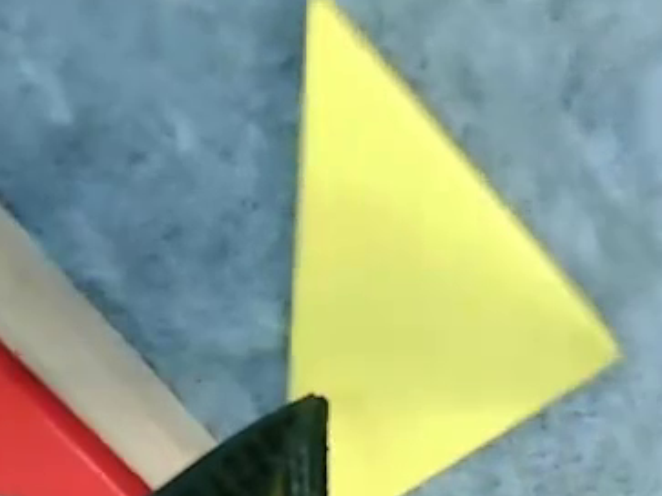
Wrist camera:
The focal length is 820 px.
> How far does the camera sit from the tray near (2, 289)?
[a] 11.8 cm [b] 6.2 cm [c] 22.4 cm [d] 3.3 cm
[a]
> The yellow triangle near (411, 289) — depth?
[a] 12.3 cm [b] 8.0 cm [c] 18.9 cm
[a]
> Length of the straight line joining the surface at (148, 413) and the tray near (2, 289)?
[a] 5.6 cm [b] 2.8 cm [c] 1.4 cm [d] 11.0 cm
[b]
> How much is the distance from the yellow triangle near (411, 289) to the surface at (334, 307)? Measure in cm.
1.2 cm.
> Q: distance between the surface at (546, 354) and the surface at (341, 268)?
[a] 1.6 cm [b] 3.5 cm [c] 0.7 cm
[b]
> Not the pixel distance, the real one: how far is the surface at (119, 99) from the surface at (610, 358)?
[a] 8.3 cm [b] 12.1 cm [c] 5.6 cm
[a]
